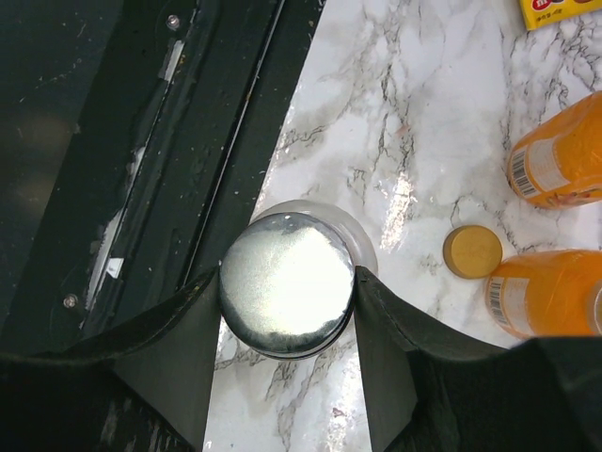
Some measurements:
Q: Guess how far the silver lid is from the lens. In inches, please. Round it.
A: 5in
